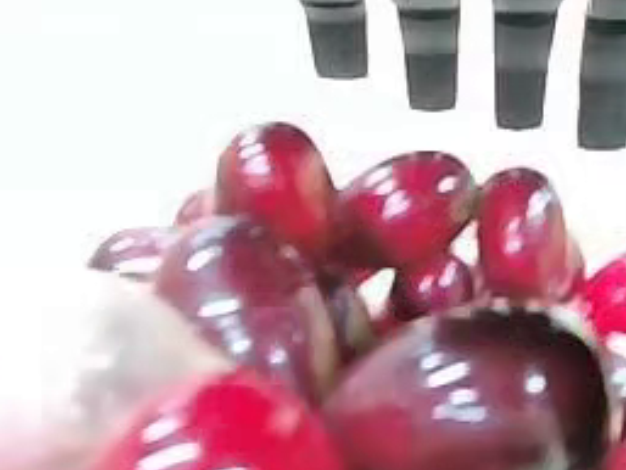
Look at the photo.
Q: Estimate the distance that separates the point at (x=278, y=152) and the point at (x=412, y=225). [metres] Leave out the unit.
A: 0.024
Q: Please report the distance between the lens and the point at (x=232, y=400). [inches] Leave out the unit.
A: 2.9
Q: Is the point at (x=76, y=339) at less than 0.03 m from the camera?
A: No
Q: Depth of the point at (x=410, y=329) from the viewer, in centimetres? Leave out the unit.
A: 8.1
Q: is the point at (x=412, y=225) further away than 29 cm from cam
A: No
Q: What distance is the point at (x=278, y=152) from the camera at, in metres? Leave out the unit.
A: 0.118
